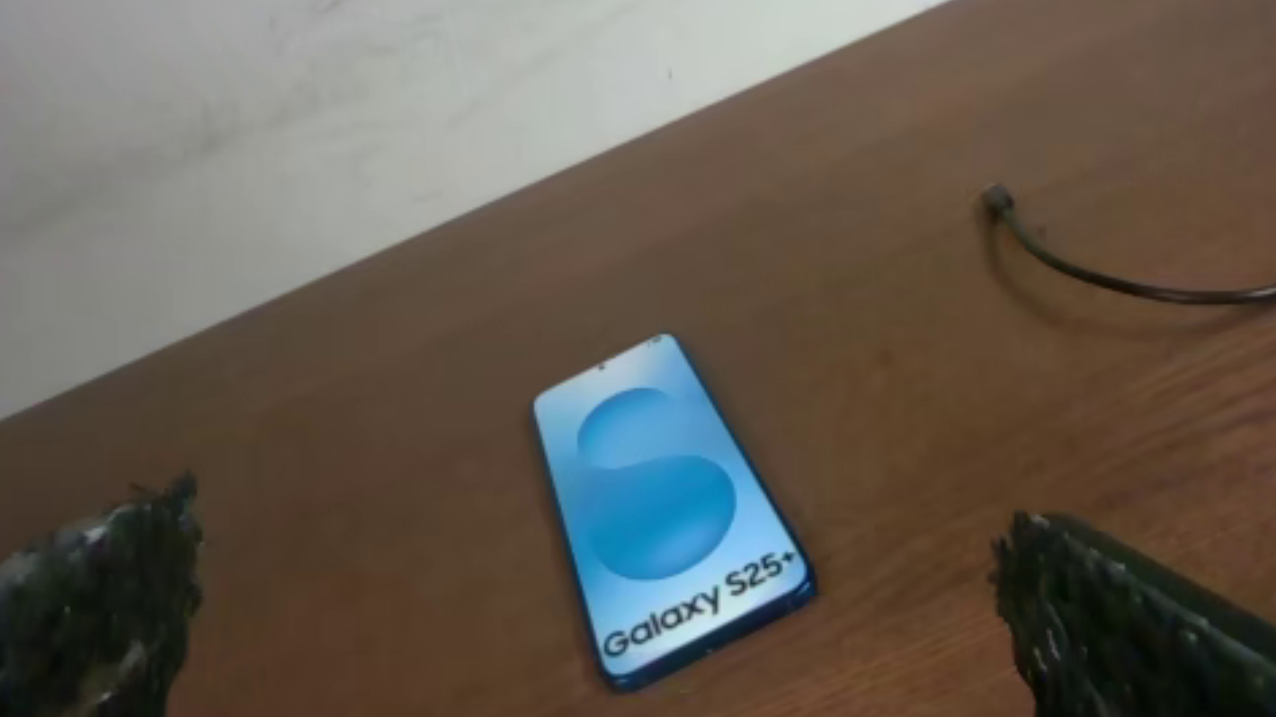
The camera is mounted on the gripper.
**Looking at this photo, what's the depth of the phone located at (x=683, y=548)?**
30.2 cm

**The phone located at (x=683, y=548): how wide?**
7.3 cm

